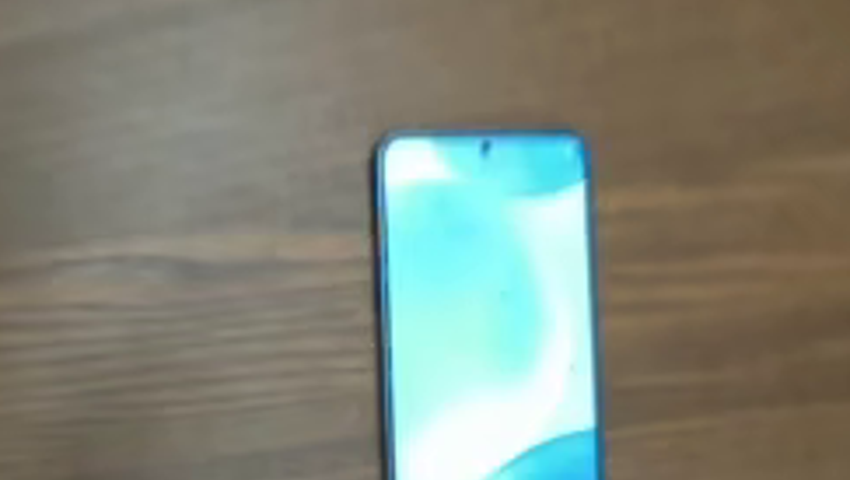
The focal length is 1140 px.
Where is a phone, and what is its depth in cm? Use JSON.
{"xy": [480, 190], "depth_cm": 37.9}
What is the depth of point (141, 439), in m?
0.359
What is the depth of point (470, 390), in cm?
37.7
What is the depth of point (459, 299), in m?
0.377
